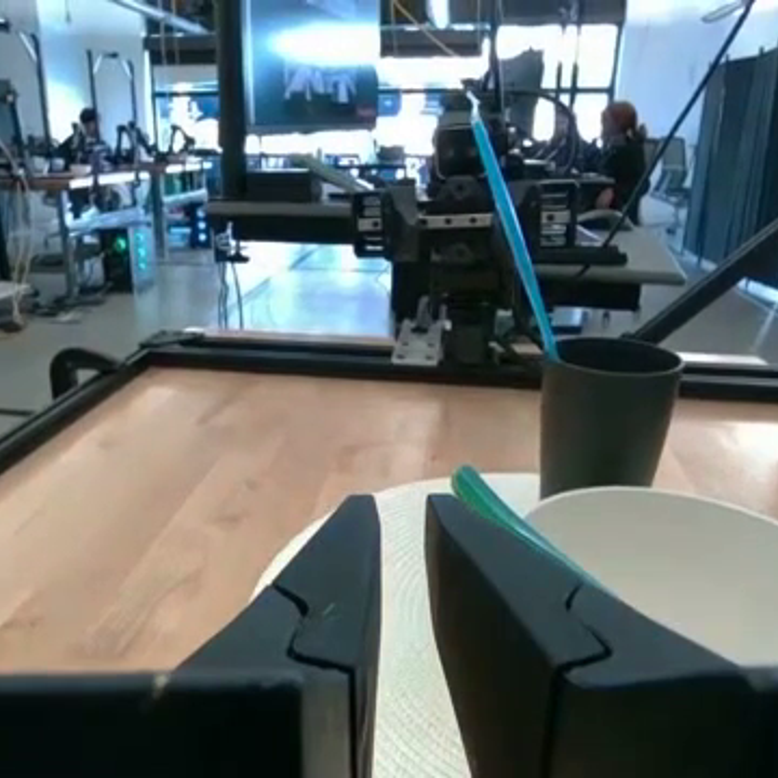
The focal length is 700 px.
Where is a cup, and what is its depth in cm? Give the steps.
Location: (610, 387)
Edge pixels: (541, 417), (671, 417)
Span in pixels = 671 − 541 = 130 px
Physical span ≈ 6.9 cm
Depth = focal length × physical span / span in pixels = 700 × 6.9 / 130 = 37.2 cm
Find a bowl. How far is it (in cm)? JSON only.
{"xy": [735, 580], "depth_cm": 33.8}
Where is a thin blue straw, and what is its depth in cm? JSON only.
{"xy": [480, 130], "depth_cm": 43.9}
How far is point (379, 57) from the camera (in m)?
1.562
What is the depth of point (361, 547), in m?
0.085
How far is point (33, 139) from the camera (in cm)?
482.2
